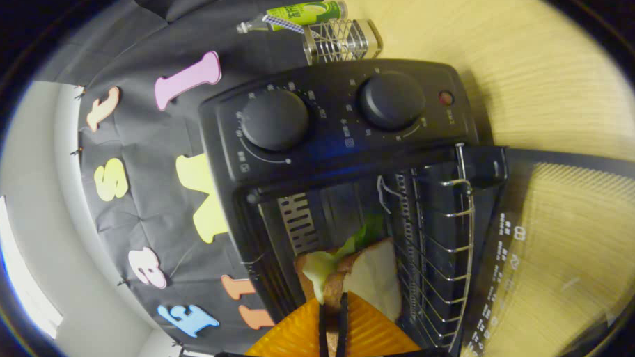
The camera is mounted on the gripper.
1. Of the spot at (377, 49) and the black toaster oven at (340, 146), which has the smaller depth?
The black toaster oven at (340, 146).
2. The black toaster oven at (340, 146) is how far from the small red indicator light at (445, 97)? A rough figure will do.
About 8 cm.
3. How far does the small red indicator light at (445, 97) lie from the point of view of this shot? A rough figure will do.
About 12 cm.
